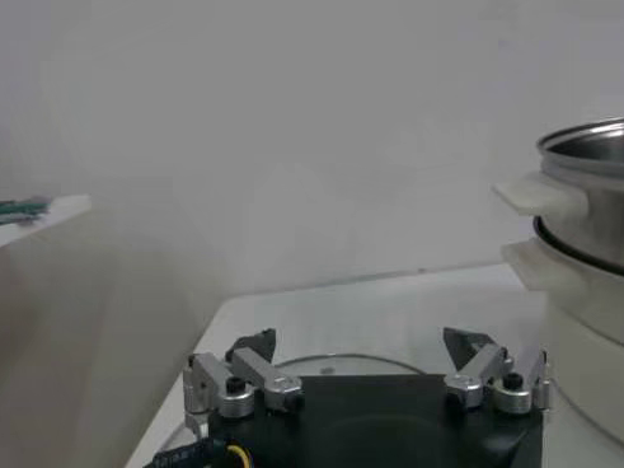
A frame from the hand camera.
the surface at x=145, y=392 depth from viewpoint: 77.1 cm
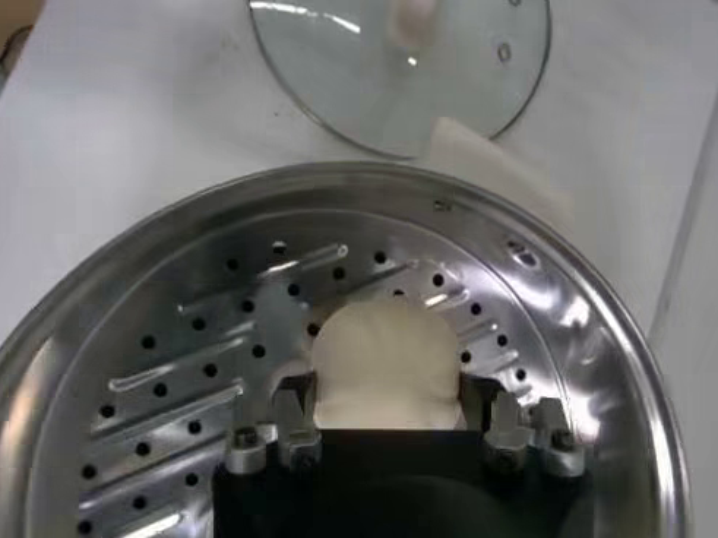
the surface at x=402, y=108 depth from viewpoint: 41.6 cm
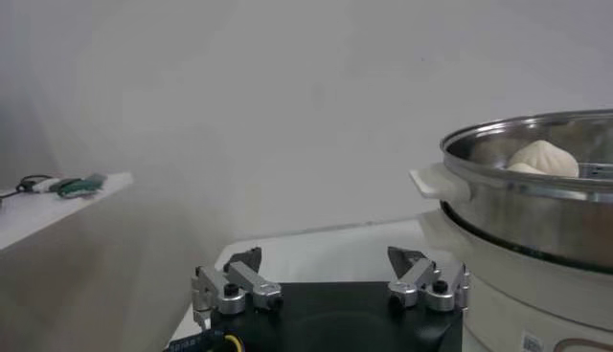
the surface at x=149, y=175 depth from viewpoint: 67.8 cm
